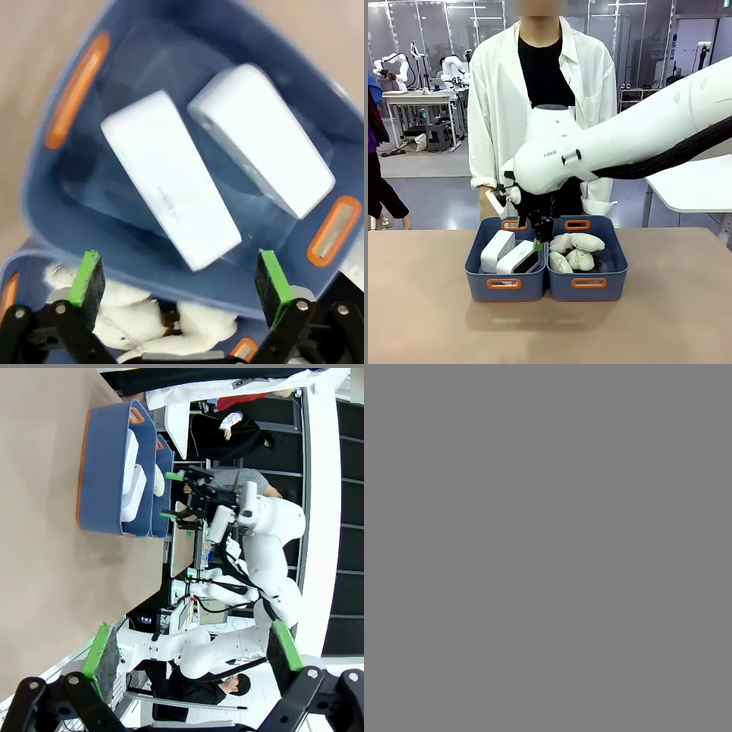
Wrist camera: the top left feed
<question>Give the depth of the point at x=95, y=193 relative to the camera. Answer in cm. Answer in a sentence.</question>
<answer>The camera depth at the point at x=95, y=193 is 27.6 cm.</answer>
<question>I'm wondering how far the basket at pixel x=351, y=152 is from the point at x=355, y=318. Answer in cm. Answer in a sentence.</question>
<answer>The segment joining the point at x=355, y=318 and the basket at pixel x=351, y=152 has a length of 22.6 cm.</answer>
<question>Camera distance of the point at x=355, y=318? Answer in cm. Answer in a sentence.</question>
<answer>The distance from the camera to the point at x=355, y=318 is 8.1 cm.</answer>
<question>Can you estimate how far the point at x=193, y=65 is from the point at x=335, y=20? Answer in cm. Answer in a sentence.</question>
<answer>The segment joining the point at x=335, y=20 and the point at x=193, y=65 has a length of 17.2 cm.</answer>
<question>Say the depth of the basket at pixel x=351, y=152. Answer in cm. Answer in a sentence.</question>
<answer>The camera depth at the basket at pixel x=351, y=152 is 25.6 cm.</answer>
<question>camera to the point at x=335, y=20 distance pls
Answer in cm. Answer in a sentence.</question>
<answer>The depth of the point at x=335, y=20 is 23.6 cm.</answer>
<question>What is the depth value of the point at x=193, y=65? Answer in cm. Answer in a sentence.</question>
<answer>The camera's distance to the point at x=193, y=65 comes out to 24.9 cm.</answer>
